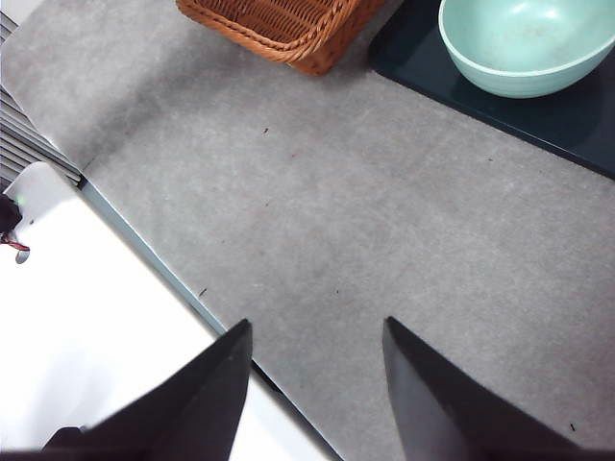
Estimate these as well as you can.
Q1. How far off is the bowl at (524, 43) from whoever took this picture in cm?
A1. That's 33.8cm.

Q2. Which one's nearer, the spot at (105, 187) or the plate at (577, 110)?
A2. The plate at (577, 110) is closer to the camera.

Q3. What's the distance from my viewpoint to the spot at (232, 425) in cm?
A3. 10.3cm or so.

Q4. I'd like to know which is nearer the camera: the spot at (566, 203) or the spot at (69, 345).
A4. The spot at (566, 203) is closer.

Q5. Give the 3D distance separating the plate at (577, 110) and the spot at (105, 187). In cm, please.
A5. Around 43.0cm.

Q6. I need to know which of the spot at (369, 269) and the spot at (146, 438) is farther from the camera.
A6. The spot at (369, 269) is more distant.

